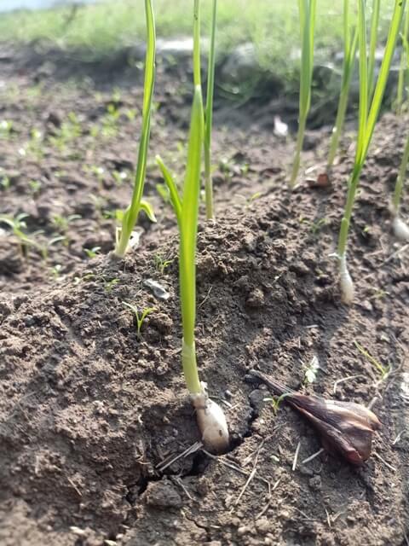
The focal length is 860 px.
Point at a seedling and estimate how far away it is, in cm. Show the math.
Location: (139, 315)
Edges: (135, 305), (140, 336)
Size in pixels = √((140 - 135)² + (336 - 305)²) = 31 px
Physical size ≈ 1.4 cm
Depth = focal length · physical size / size in pixels = 860 · 1.4 / 31 = 38.8 cm
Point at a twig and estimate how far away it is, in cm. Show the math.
Location: (179, 456)
Edges: (157, 469), (202, 444)
Size in pixels = √((202 - 157)² + (469 - 444)²) = 51 px
Physical size ≈ 2.3 cm
Depth = focal length · physical size / size in pixels = 860 · 2.3 / 51 = 38.8 cm
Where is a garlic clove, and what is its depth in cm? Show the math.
Location: (211, 423)
Edges: (201, 393), (221, 452)
Size in pixels = √((221 - 201)² + (452 - 393)²) = 62 px
Physical size ≈ 2.7 cm
Depth = focal length · physical size / size in pixels = 860 · 2.7 / 62 = 37.5 cm
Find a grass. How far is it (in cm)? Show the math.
Location: (373, 360)
Edges: (354, 341), (387, 374)
Size in pixels = √((387 - 354)² + (374 - 341)²) = 47 px
Physical size ≈ 2.3 cm
Depth = focal length · physical size / size in pixels = 860 · 2.3 / 47 = 42.1 cm
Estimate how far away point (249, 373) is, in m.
0.404
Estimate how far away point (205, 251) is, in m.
0.423
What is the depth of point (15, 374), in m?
0.369
